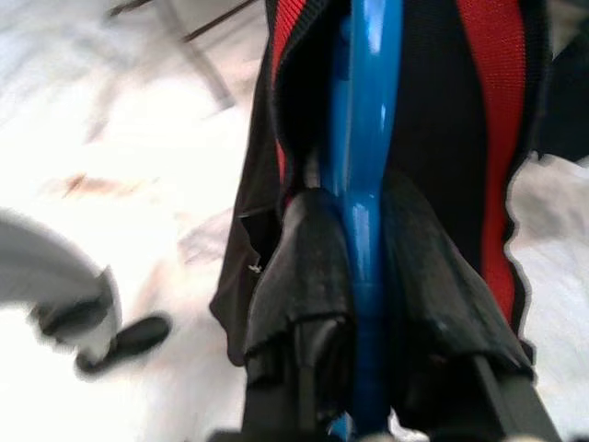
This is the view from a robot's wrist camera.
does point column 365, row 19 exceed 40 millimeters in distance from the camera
Yes
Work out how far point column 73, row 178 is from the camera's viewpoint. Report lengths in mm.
About 1003 millimeters from the camera.
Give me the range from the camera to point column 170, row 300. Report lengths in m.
Roughly 0.816 meters.
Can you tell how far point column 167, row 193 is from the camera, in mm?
About 942 millimeters.
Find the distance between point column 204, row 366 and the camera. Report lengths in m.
I'd say 0.755 meters.
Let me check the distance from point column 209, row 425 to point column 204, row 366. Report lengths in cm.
About 10.7 centimeters.
